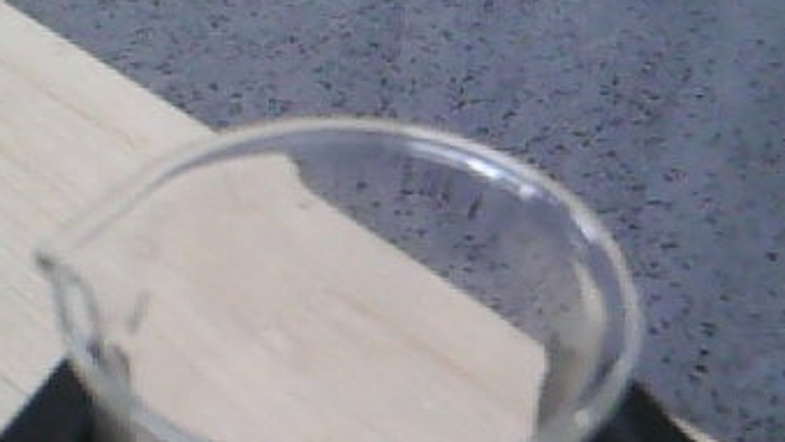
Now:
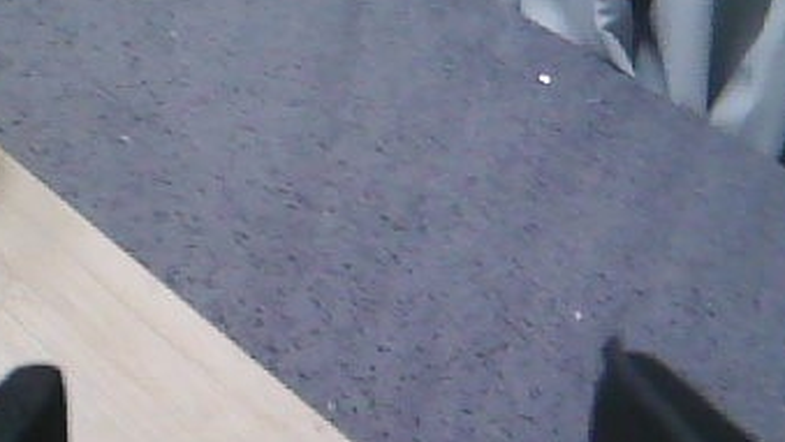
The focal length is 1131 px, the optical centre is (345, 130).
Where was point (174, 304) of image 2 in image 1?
[89, 64]
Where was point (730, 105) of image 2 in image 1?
out of view
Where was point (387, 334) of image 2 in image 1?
[434, 116]
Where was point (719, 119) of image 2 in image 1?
out of view
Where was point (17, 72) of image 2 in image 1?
out of view
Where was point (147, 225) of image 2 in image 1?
[85, 13]
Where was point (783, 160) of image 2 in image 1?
out of view
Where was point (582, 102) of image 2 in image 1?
out of view
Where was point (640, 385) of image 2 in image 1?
on the gripper
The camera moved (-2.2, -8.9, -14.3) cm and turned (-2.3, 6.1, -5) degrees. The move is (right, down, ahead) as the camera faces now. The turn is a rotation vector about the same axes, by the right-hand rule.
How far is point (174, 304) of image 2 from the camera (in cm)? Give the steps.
Match in image 1: (89, 64)
Lens distortion: small
Without the rotation = (89, 64) rotated by (2.3, -6.1, 5) degrees = (-33, -13)
Shift in y = -13 − 304 = -317 px
Pixels from centre = -13 − 130 = -143 px
Depth = (focal length × move down − pixels from centre × move ahead) ÷ shift = (1131 × (-8.9) − (-143) × (-14.3)) ÷ (-317) = (-10065.9 − 2044.9) ÷ (-317) = -12110.8 ÷ (-317) = 38.2 cm
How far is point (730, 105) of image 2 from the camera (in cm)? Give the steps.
Match in image 1: out of view, so can't triangulate
Estimated depth ≈ 58.4 cm
